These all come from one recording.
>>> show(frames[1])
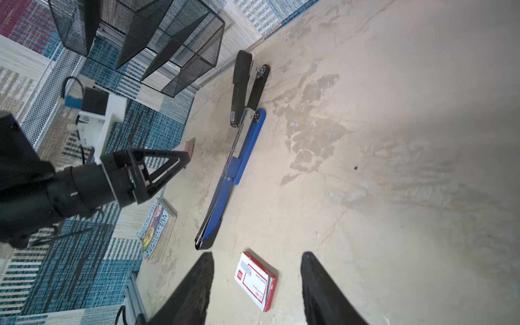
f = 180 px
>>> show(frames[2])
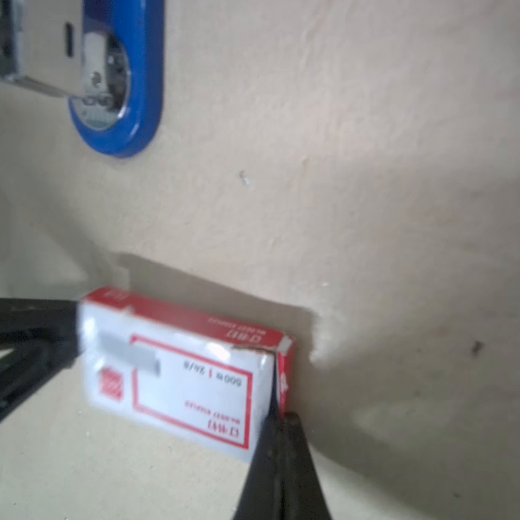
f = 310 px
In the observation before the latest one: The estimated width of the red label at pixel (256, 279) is 0.069 meters.
